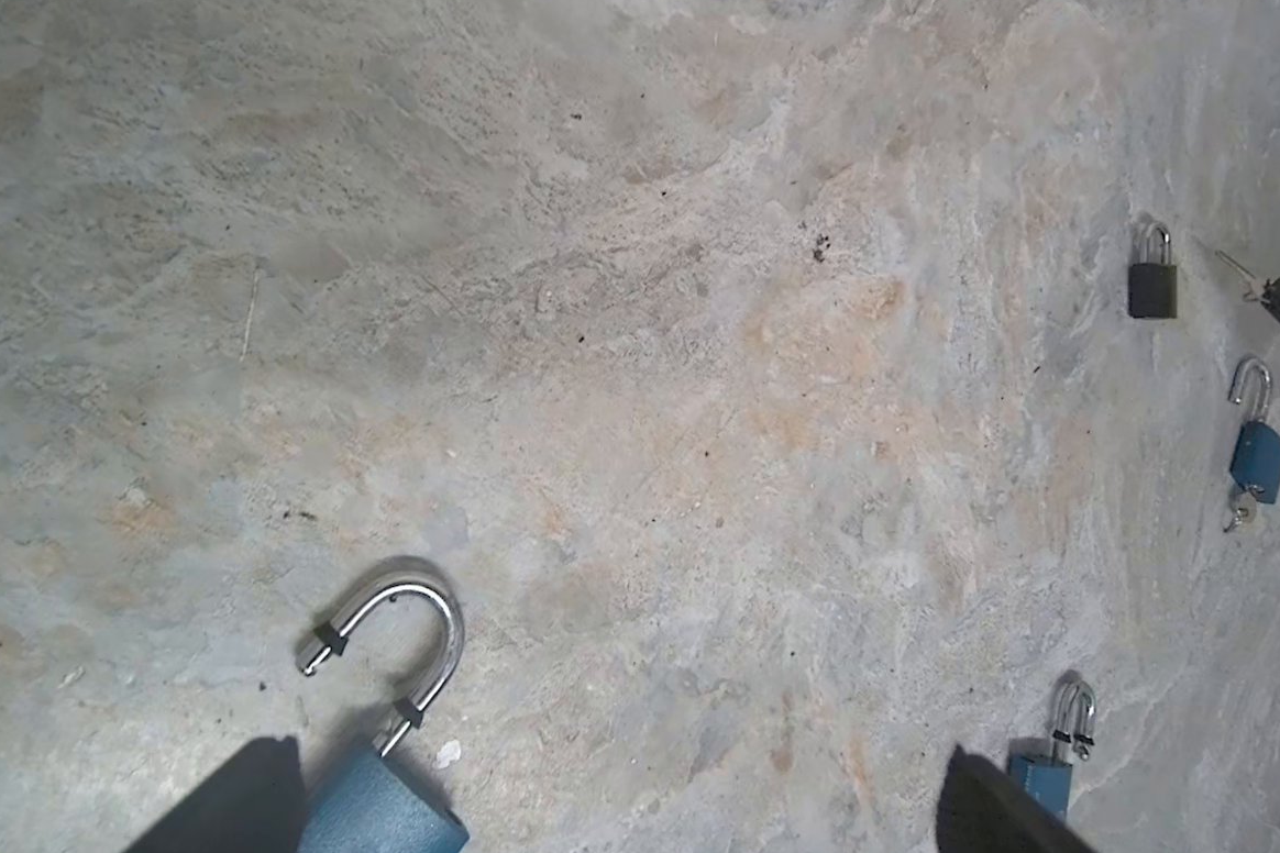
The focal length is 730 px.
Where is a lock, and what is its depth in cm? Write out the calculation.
Position in the image: (1152, 275)
Edges: (1152, 218), (1152, 318)
Apparent size = 318 - 218 = 100 px
Actual size ~ 5.7 cm
Distance = focal length * actual size / apparent size = 730 * 5.7 / 100 = 41.6 cm
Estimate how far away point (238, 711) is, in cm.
20.0
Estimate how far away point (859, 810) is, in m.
0.311
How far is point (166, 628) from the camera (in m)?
0.193
